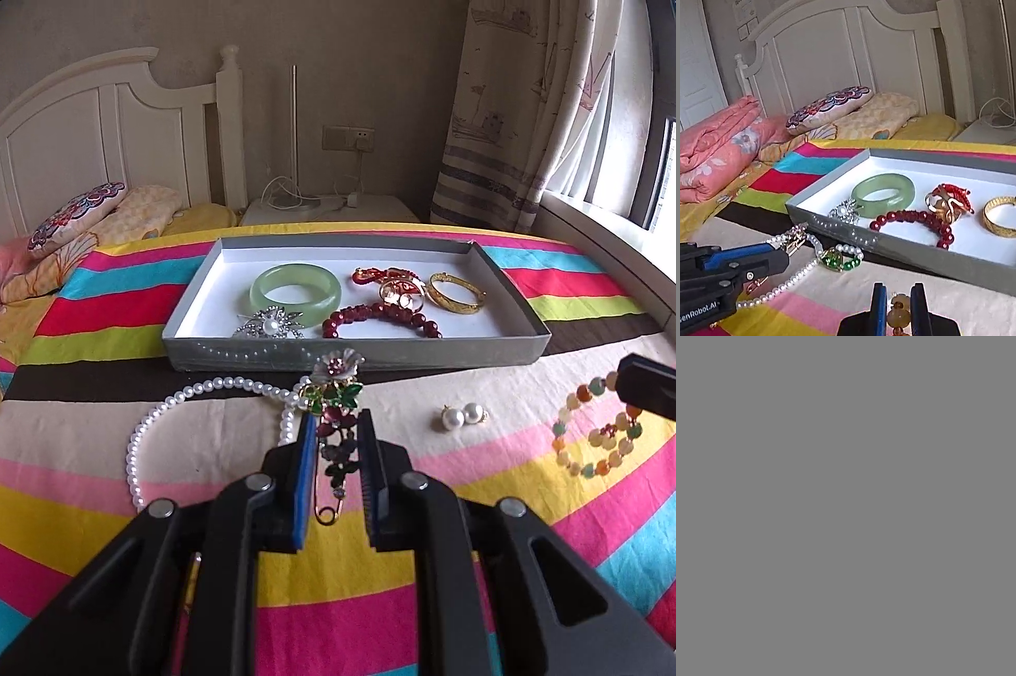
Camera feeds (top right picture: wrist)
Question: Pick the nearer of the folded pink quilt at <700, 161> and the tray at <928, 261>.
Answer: tray

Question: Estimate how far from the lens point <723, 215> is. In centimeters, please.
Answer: 47.5

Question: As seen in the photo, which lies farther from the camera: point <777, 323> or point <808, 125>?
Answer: point <808, 125>

